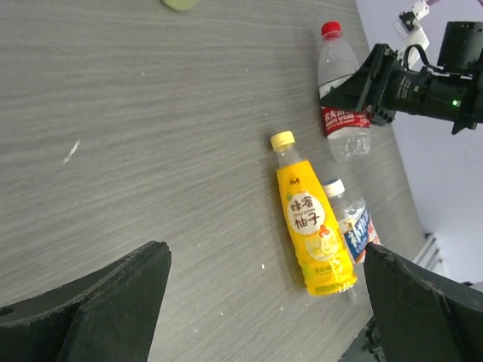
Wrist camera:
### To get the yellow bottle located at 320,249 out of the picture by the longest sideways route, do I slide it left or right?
Left.

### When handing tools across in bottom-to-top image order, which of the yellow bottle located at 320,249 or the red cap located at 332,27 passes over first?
The yellow bottle.

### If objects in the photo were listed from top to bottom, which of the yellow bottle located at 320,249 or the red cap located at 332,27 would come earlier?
The red cap.

